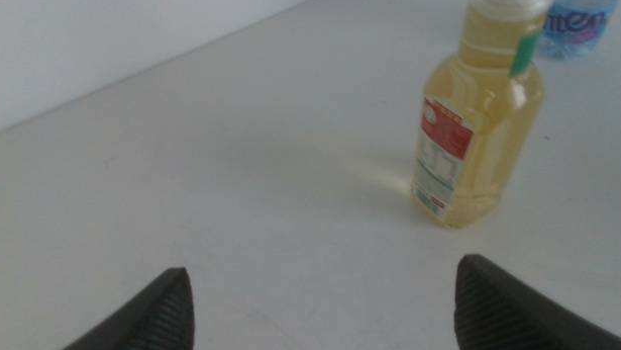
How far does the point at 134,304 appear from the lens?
0.10 meters

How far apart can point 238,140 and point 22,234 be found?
20.4 centimetres

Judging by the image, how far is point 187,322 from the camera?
0.11 meters

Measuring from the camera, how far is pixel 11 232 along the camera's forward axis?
1.327 ft

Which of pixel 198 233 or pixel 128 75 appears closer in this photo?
pixel 198 233

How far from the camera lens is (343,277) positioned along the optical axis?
342mm

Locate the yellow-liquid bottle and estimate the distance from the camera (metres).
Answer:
(476, 113), 0.261 metres

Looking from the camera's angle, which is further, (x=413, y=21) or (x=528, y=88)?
(x=413, y=21)

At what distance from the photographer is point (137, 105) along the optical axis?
19.44 inches

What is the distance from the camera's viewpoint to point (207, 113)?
473 mm

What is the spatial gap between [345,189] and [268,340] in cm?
14.1

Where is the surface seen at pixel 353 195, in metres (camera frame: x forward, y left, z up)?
(0.389, -0.037, -0.018)

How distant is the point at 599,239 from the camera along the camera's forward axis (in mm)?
339

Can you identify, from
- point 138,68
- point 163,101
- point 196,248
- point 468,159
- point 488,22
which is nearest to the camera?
point 488,22

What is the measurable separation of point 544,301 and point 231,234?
309 mm

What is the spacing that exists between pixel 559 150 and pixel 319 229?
22.1cm

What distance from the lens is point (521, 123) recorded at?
27.5 centimetres

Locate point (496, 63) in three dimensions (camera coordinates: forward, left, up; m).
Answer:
(0.245, -0.100, 0.060)
